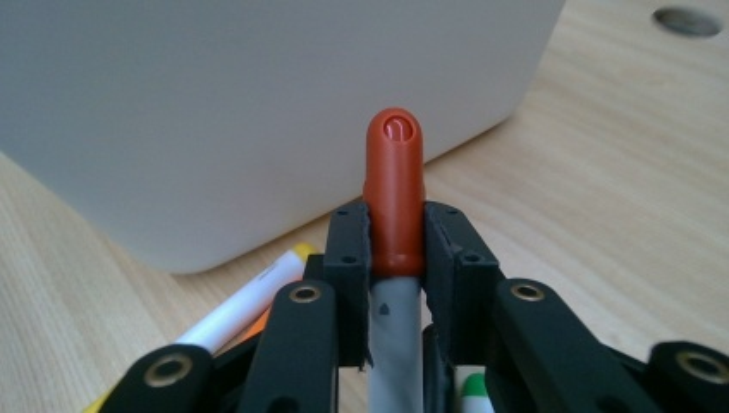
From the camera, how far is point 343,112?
0.145 metres

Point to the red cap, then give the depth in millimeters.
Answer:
[394, 184], 104 millimeters

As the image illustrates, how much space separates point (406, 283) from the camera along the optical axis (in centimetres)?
9.6

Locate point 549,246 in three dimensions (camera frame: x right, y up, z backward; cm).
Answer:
(9.4, -2.0, -18.9)

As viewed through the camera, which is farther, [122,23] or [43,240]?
[43,240]

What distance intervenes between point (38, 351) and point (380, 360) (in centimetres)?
16.7

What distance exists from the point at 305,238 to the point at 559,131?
0.172 metres

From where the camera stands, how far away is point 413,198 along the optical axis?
0.104 metres

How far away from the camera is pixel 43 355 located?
0.165 metres

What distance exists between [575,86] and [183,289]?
280mm

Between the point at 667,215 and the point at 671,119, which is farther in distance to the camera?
the point at 671,119

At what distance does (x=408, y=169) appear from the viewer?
0.106 m

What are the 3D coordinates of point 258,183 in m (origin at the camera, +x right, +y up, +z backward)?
(-0.042, 0.009, -0.148)

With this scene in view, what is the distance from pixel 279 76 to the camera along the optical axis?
0.384 ft

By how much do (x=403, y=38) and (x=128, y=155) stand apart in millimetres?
99

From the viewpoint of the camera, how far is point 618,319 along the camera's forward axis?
0.166m

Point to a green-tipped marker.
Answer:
(471,393)

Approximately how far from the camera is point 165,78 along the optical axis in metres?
0.099

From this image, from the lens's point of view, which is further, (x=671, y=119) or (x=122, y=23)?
(x=671, y=119)
